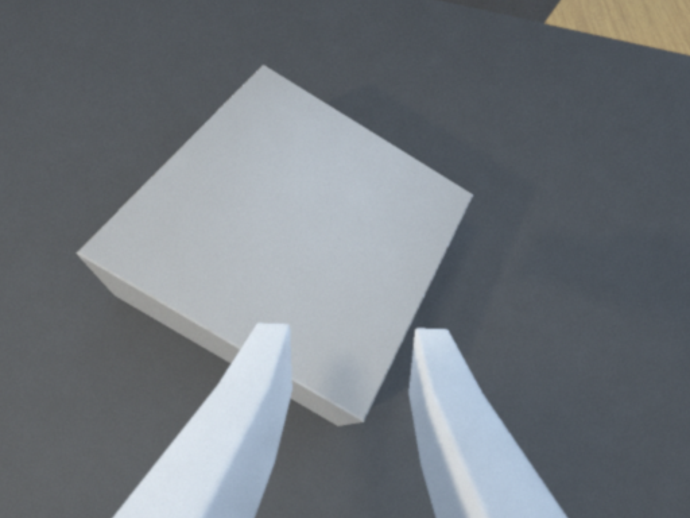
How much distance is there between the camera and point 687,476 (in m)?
0.224

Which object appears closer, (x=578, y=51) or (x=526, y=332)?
(x=526, y=332)

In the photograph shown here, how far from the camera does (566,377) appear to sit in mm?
233

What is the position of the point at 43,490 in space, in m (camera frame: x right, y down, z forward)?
(-0.120, 0.092, 0.162)

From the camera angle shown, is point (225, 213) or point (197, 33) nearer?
point (225, 213)

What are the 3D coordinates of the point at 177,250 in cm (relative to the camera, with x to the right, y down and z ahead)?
(-6.5, -0.3, 16.2)

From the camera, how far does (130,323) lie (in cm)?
19.4

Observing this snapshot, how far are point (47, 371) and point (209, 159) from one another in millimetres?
115

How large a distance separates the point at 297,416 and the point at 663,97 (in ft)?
1.376

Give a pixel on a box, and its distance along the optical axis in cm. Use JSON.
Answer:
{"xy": [286, 240], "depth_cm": 17.4}

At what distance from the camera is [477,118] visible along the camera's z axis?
303 millimetres

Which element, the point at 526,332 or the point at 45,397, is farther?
the point at 526,332

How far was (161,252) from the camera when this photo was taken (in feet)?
0.527

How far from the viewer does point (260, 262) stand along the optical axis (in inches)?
6.61

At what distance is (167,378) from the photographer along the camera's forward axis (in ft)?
0.617

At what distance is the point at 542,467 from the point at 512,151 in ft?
0.686

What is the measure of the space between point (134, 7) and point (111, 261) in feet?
0.660

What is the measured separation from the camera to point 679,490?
219mm
